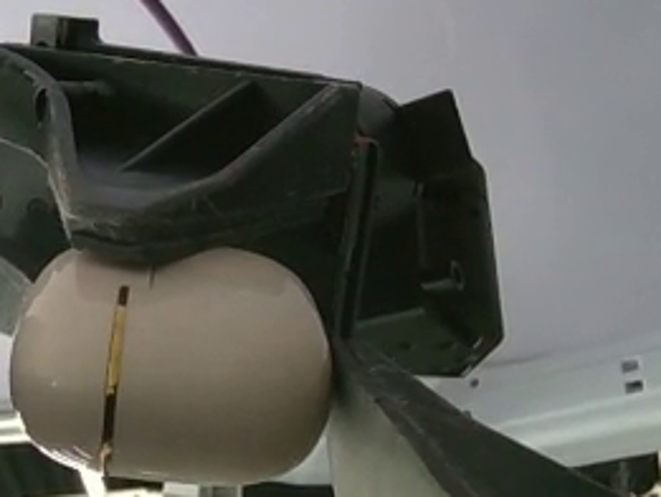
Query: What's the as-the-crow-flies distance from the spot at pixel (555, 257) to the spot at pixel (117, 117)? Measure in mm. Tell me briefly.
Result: About 647 millimetres.
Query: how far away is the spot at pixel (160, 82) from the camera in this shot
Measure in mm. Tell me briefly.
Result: Estimated at 224 millimetres.
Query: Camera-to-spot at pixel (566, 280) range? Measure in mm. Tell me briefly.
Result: About 838 millimetres.
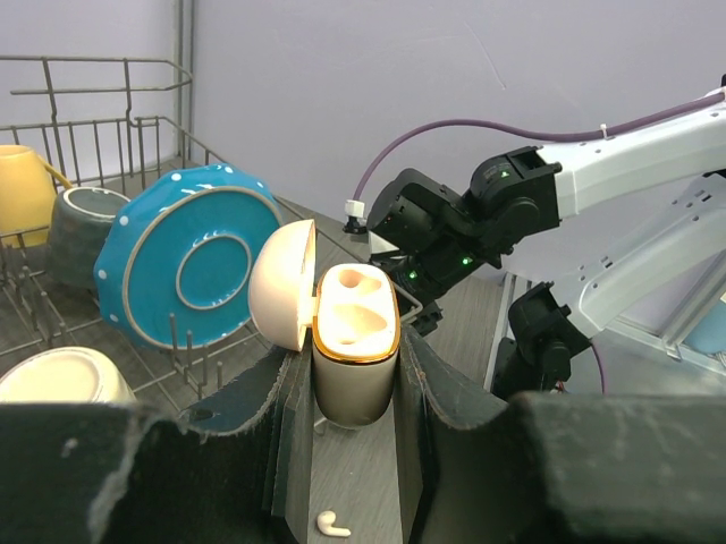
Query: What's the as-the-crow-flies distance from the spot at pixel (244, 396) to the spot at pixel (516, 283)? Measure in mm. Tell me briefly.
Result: About 795 millimetres.
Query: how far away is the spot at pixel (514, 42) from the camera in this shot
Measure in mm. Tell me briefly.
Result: Estimated at 665 millimetres.
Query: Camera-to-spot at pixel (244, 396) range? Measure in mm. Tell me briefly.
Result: About 83 millimetres.
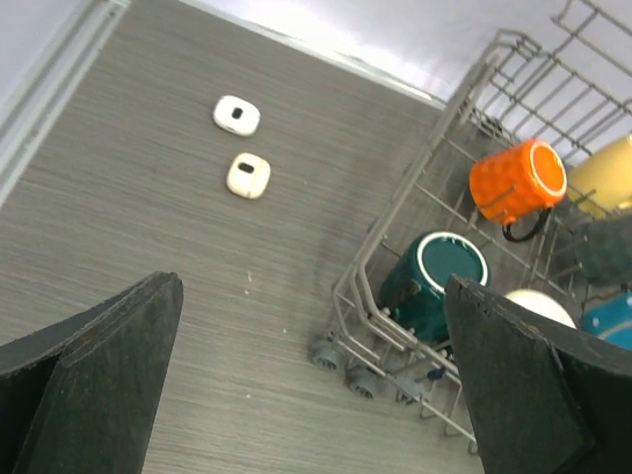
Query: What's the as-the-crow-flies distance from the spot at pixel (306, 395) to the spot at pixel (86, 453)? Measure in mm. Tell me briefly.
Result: About 375 millimetres.
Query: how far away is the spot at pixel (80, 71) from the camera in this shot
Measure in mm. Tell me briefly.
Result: Estimated at 518 millimetres.
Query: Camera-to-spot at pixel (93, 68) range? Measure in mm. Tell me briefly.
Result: About 523 millimetres.
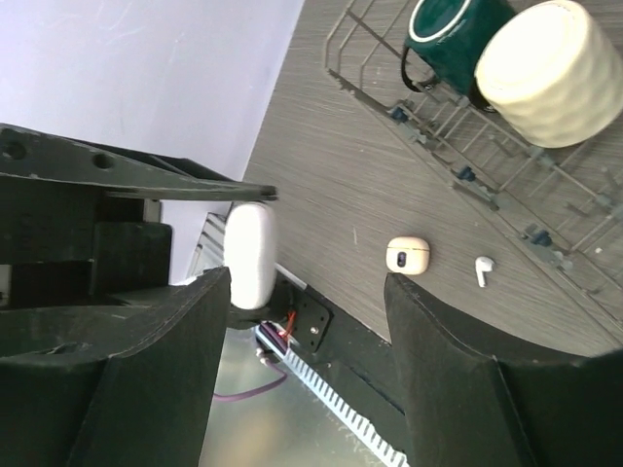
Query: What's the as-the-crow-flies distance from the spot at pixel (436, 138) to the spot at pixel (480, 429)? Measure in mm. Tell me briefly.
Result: About 405 millimetres.
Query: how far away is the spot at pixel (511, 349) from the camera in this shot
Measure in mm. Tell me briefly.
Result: Estimated at 71 millimetres.
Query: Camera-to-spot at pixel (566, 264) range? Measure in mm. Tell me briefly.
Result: About 286 millimetres.
